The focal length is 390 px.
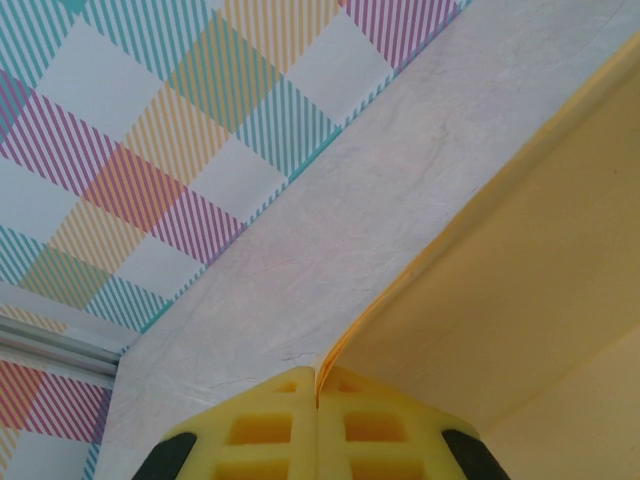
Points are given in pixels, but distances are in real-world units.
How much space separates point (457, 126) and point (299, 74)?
19.5cm

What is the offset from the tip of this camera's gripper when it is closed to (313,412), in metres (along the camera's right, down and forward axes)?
(-0.001, -0.005, -0.024)

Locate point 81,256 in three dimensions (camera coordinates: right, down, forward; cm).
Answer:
(-30.4, 2.0, 50.9)

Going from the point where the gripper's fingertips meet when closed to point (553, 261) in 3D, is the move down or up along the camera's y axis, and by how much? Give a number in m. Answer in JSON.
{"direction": "up", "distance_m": 0.029}

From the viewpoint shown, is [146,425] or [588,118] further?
[146,425]

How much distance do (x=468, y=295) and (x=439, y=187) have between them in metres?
0.188

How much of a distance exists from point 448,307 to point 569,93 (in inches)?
8.36

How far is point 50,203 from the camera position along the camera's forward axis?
0.457 meters

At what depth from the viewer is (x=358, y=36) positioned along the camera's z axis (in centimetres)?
40.8

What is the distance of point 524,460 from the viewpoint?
0.539ft

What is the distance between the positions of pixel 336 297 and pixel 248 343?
108 mm

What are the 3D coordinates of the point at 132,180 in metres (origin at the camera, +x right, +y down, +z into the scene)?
(-0.213, -0.071, 0.458)

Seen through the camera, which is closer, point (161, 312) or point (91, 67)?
point (91, 67)

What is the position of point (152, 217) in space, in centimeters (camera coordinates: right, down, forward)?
(-20.3, -3.0, 49.2)

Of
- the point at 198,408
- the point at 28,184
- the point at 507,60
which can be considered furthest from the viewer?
the point at 28,184

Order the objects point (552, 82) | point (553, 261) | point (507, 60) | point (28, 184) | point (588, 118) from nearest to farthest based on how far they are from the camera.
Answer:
point (588, 118) < point (553, 261) < point (552, 82) < point (507, 60) < point (28, 184)

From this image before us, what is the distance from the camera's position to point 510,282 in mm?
116

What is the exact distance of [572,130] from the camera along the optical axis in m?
0.094

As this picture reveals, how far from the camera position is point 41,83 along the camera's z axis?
0.381 meters

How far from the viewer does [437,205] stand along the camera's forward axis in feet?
0.913

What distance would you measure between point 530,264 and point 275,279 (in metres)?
0.287

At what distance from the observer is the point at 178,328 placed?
1.595 ft

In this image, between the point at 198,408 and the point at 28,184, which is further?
the point at 28,184

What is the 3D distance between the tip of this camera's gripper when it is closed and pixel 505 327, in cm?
6.9

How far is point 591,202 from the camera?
110mm

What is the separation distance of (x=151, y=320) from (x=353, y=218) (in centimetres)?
40.8

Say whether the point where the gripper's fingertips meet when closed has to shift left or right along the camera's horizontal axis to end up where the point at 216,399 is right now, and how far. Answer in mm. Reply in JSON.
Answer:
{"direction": "left", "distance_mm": 90}
